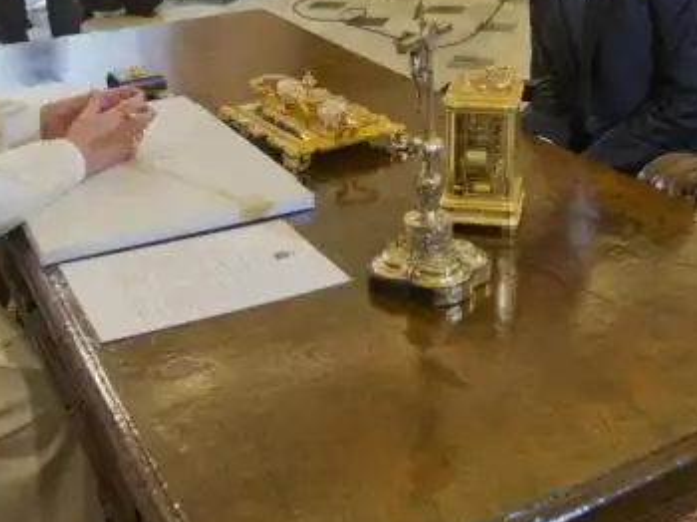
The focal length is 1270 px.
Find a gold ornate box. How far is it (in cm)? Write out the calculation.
Location: (305, 120)
Endpoints: (220, 108), (403, 134)
Size in the image = √((403 − 220)² + (134 − 108)²) = 185 px
Physical size ≈ 29.0 cm
Depth = focal length × physical size / size in the image = 1270 × 29.0 / 185 = 199.1 cm
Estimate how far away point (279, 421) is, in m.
1.301
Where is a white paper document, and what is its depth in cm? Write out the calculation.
Location: (198, 279)
Endpoints: (76, 299), (331, 261)
Size in the image = √((331 − 76)² + (299 − 261)²) = 258 px
Physical size ≈ 31.9 cm
Depth = focal length × physical size / size in the image = 1270 × 31.9 / 258 = 157.0 cm
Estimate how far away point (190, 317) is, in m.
1.486
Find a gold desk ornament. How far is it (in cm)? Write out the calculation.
Location: (429, 220)
Endpoints: (421, 4), (433, 303)
Size in the image = √((433 − 421)² + (303 − 4)²) = 299 px
Physical size ≈ 35.8 cm
Depth = focal length × physical size / size in the image = 1270 × 35.8 / 299 = 152.1 cm
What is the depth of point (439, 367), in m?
1.372
